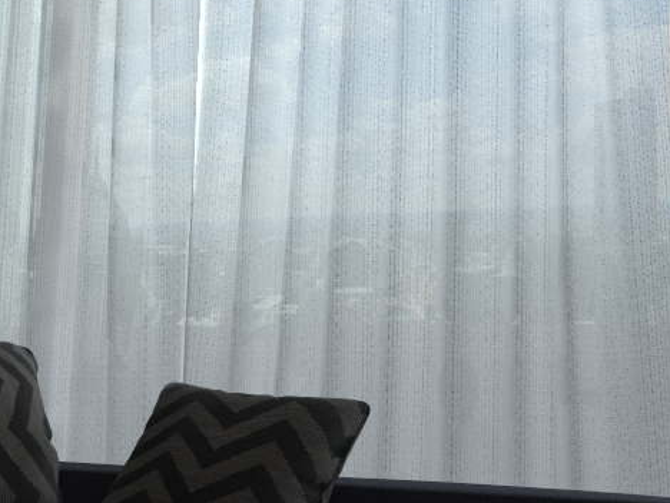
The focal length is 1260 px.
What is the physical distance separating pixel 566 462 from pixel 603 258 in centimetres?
42

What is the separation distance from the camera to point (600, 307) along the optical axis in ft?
8.62

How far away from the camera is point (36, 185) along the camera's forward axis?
317cm

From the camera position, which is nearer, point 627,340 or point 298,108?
point 627,340

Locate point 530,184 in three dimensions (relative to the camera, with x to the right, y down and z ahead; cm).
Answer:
(41, -14, 271)

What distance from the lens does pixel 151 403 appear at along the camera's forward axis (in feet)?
9.88

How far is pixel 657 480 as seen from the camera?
251 cm

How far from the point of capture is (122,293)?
9.98 ft

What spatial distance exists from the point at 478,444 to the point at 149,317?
34.6 inches

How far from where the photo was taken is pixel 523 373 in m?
2.64

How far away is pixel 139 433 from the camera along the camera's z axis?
3.01 meters

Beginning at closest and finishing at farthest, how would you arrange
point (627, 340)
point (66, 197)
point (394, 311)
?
point (627, 340) → point (394, 311) → point (66, 197)

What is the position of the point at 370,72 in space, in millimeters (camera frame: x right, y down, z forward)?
(78, -408, 2896)

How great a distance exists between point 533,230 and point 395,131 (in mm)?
384

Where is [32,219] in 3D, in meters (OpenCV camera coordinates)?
(-0.77, -0.08, 3.16)

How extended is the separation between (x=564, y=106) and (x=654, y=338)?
51 centimetres

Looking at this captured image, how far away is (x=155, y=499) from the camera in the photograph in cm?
201

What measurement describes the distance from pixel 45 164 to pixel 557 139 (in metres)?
1.30

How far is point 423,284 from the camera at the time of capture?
280cm

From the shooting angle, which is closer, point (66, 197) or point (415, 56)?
point (415, 56)

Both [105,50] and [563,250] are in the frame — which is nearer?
[563,250]

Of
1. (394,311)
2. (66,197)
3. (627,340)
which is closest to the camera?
(627,340)

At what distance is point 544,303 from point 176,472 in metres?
0.98
